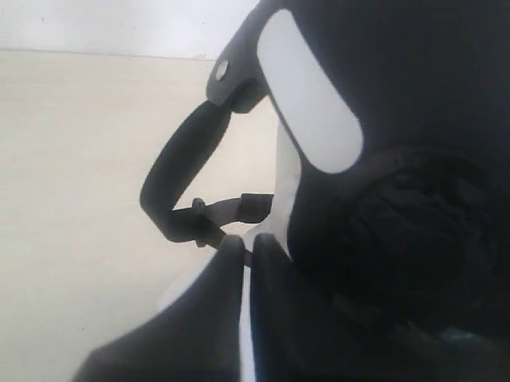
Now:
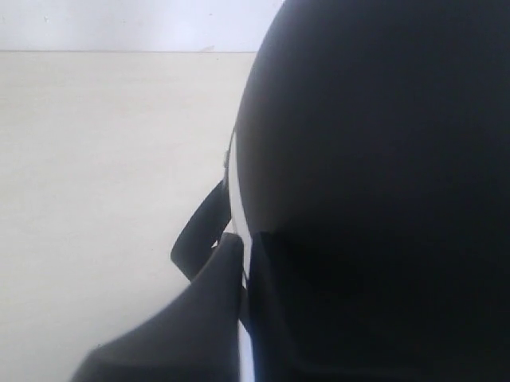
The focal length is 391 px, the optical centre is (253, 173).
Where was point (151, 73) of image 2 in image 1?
[145, 75]
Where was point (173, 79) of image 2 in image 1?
[166, 81]
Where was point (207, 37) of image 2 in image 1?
[200, 42]
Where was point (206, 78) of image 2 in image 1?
[199, 82]
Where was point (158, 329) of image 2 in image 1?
on the gripper
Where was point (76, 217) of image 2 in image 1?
[66, 206]
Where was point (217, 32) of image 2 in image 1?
[209, 38]
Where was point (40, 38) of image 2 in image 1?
[37, 37]
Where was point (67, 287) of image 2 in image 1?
[55, 272]
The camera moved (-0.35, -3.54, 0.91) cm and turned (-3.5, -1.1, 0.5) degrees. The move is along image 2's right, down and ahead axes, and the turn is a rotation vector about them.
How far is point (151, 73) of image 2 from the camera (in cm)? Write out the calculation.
Match in image 1: (145, 75)
Lens distortion: small
Without the rotation = (145, 75) rotated by (3.5, 1.1, -0.5) degrees = (150, 51)
Disparity in y = 51 - 73 = -22 px
Pixels from centre = 51 - 173 = -122 px
Depth = (focal length * move down - pixels from centre * move ahead) / disparity = (391 * (-3.54) - (-122) * 0.91) / (-22) = (-1384.14 - (-111.02)) / (-22) = -1273.12 / (-22) = 57.9 cm
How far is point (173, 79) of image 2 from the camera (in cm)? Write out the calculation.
Match in image 1: (166, 81)
Lens distortion: small
Without the rotation = (166, 81) rotated by (3.5, 1.1, -0.5) degrees = (172, 57)
Disparity in y = 57 - 79 = -22 px
Pixels from centre = 57 - 173 = -116 px
Depth = (focal length * move down - pixels from centre * move ahead) / disparity = (391 * (-3.54) - (-116) * 0.91) / (-22) = (-1384.14 - (-105.56)) / (-22) = -1278.58 / (-22) = 58.1 cm
